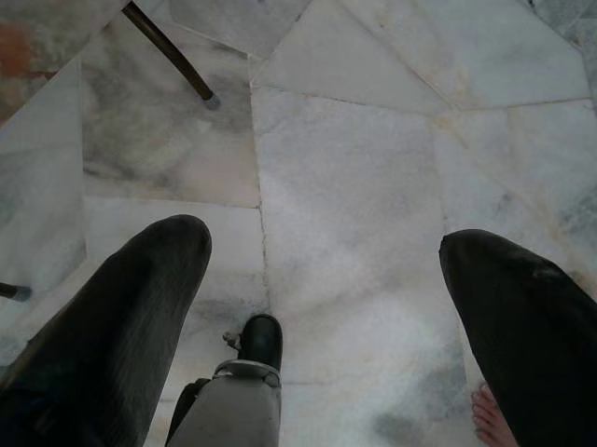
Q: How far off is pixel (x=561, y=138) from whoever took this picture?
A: 0.682 metres.
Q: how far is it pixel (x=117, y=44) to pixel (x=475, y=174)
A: 0.695 metres.
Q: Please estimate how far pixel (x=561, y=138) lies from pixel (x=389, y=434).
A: 0.604 metres.
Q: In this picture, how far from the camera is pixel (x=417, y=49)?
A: 0.700 metres.
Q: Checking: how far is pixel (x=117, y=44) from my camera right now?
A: 0.690 metres.
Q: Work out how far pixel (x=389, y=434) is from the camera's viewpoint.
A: 0.626 metres.
